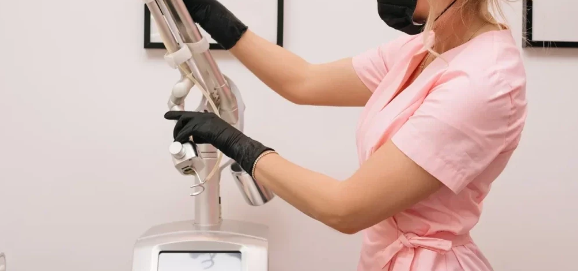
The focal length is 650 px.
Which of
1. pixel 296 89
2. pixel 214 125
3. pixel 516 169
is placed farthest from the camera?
pixel 516 169

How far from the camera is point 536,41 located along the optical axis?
1.55 meters

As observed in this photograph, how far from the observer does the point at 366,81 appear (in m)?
1.30

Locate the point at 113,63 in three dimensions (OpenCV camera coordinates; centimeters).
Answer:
(-40, -16, 147)

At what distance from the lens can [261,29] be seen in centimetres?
147

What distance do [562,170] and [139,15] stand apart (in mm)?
1060

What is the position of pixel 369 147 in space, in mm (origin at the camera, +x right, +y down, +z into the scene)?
(130, 19, 1065)

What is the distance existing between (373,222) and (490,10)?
535 mm

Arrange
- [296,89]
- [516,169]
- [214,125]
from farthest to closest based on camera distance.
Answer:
[516,169], [296,89], [214,125]

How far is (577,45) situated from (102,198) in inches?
45.8

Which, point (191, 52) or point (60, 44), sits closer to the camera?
point (191, 52)

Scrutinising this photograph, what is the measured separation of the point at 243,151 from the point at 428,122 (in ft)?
0.99

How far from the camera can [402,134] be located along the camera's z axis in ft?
3.19

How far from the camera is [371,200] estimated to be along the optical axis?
0.98m

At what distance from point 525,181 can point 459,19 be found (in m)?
0.63

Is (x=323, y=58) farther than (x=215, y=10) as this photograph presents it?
Yes

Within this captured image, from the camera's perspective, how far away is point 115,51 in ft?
4.82

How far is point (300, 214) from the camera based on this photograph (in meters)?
1.54

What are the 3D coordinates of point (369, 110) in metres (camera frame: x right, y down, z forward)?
(0.14, -0.04, 1.16)

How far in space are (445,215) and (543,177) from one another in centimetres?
63

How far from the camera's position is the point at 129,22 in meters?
1.47

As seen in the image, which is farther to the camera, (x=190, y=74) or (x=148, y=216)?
(x=148, y=216)

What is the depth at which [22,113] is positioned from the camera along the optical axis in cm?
147
